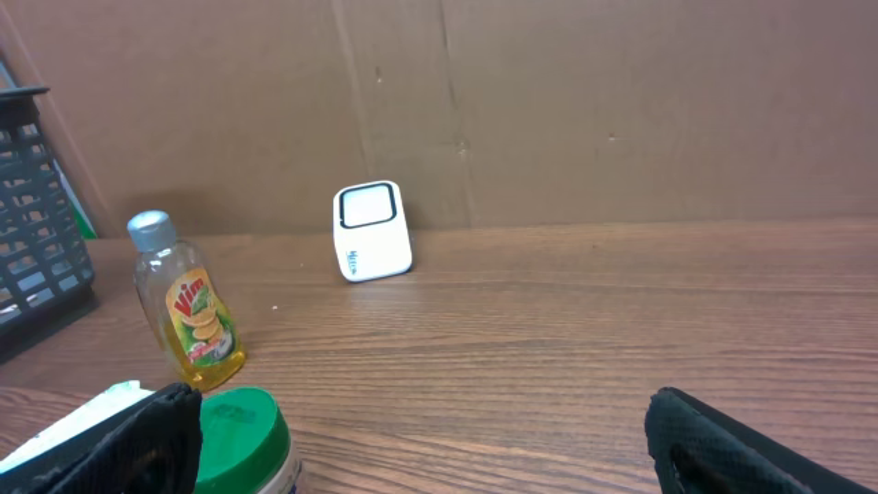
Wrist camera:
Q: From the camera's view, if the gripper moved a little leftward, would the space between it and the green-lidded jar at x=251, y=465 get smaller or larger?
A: Smaller.
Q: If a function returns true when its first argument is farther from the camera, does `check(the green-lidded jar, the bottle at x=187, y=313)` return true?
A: No.
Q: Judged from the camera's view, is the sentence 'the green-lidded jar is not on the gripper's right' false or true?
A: True.
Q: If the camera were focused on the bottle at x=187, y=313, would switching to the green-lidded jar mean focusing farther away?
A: No.
